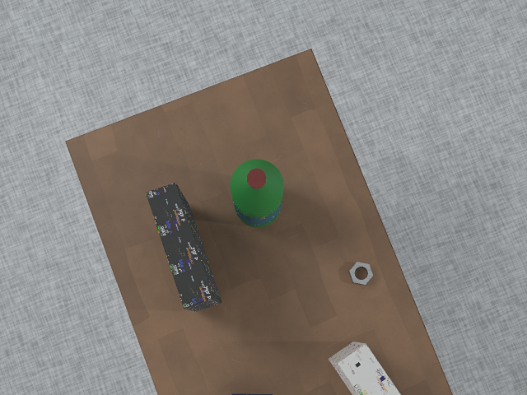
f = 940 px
How far off is the nut at (368, 273) from the bottle at (257, 192)?
0.35 m
How far off is pixel (373, 87) from the box at (184, 248)?
1.33 m
How far off is pixel (453, 239) from pixel (190, 12)?
0.99 m
